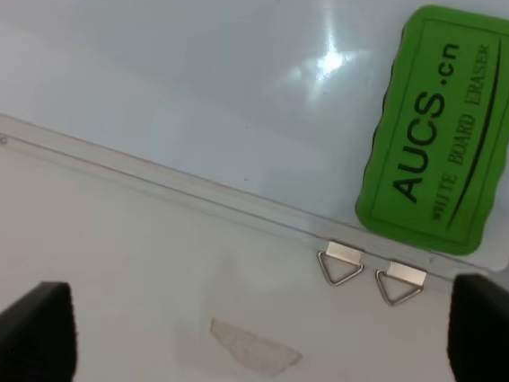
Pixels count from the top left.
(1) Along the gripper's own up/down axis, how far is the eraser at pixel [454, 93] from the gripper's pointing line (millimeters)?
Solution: 5 up
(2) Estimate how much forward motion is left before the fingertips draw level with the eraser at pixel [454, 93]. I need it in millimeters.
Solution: 154
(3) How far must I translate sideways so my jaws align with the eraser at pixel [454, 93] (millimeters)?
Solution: 102 to the right
